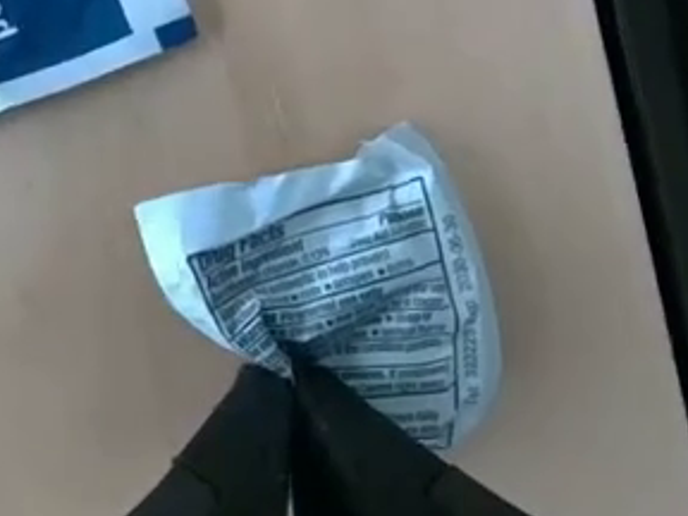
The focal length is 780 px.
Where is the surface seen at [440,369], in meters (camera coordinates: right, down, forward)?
(0.013, 0.015, 0.109)

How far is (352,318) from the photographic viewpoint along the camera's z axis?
0.104 m

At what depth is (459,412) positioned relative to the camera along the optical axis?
111mm

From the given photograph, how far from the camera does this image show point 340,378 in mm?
106

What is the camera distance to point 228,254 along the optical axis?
3.85 inches

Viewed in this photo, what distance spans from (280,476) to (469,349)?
4.3cm

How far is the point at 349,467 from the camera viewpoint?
0.075m

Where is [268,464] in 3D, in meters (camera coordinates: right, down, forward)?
(-0.007, 0.020, 0.074)

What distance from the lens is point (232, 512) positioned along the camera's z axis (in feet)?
0.210

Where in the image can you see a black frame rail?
(670, 197)

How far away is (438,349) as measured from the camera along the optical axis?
0.108 meters

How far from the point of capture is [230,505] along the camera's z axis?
65mm
